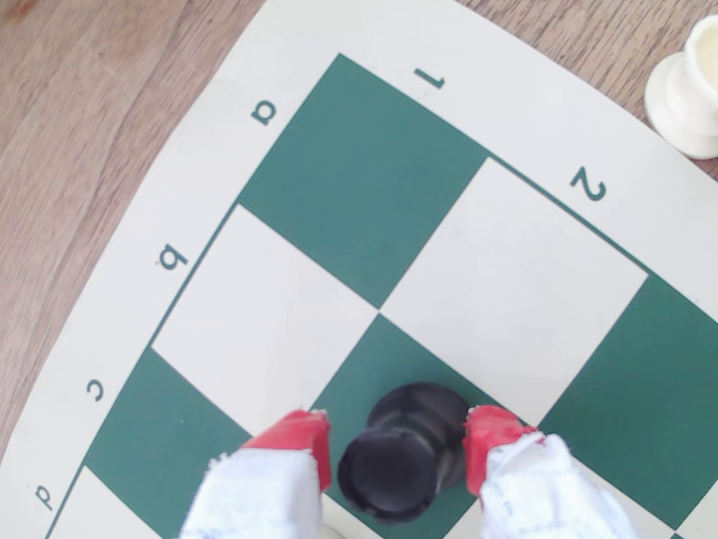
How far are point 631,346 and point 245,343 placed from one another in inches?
3.05

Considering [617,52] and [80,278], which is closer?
[617,52]

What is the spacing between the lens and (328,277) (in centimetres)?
14.4

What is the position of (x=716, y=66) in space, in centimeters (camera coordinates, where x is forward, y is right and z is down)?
(9.7, 5.5, -3.2)

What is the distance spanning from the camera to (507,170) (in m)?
0.14

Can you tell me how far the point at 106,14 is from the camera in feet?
0.53

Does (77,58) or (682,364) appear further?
(77,58)

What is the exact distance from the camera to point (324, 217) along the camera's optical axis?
144mm

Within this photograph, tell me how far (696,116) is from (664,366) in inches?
1.89

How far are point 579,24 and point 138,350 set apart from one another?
0.386ft

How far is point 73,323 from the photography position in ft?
0.53

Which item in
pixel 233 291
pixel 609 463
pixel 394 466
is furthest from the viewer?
pixel 233 291

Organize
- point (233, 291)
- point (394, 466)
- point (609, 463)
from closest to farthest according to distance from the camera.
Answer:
point (394, 466), point (609, 463), point (233, 291)

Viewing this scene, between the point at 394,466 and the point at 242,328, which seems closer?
the point at 394,466

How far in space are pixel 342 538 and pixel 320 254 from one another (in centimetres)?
5.9

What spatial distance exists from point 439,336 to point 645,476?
0.05m

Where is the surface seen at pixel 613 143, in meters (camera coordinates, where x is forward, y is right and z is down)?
(0.129, 0.048, -0.024)

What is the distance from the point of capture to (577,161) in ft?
0.43

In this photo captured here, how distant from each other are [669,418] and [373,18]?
0.328 ft

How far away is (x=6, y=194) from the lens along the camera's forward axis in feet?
0.55

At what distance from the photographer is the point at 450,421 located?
0.13 meters

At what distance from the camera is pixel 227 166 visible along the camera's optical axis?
0.15 metres

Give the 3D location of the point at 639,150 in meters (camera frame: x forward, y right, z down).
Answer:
(0.128, 0.053, -0.023)
